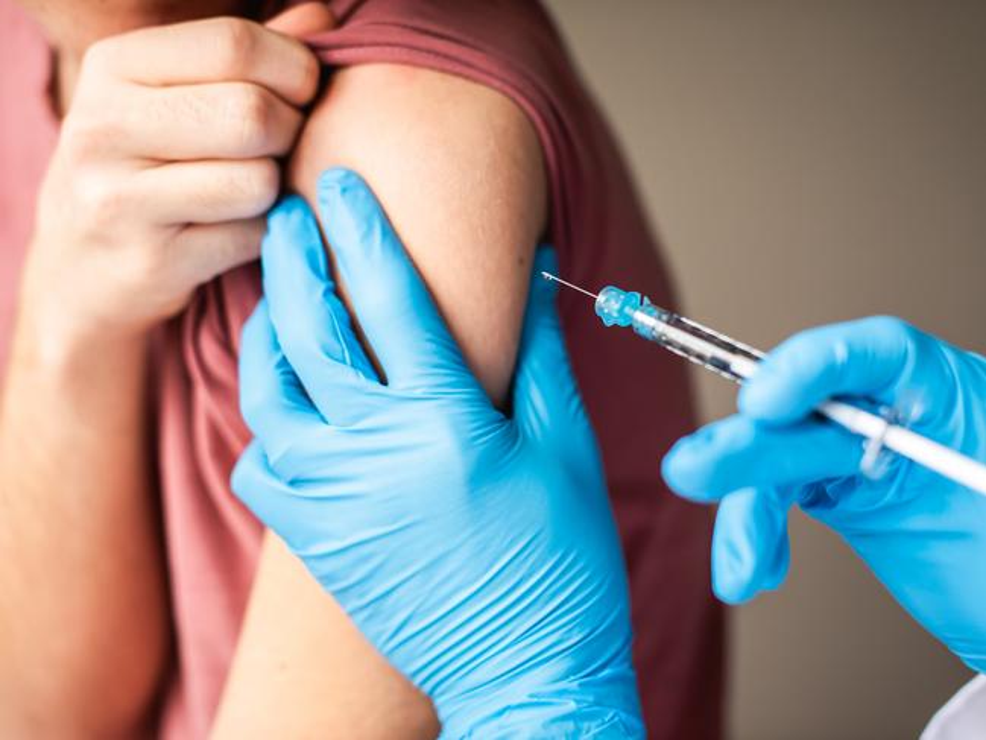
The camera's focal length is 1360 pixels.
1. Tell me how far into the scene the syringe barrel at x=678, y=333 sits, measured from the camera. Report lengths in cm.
33.8
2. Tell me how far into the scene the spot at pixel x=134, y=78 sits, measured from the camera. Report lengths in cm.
38.3
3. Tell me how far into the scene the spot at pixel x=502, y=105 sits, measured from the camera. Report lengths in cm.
37.6
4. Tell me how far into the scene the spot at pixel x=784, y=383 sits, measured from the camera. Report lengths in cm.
31.4
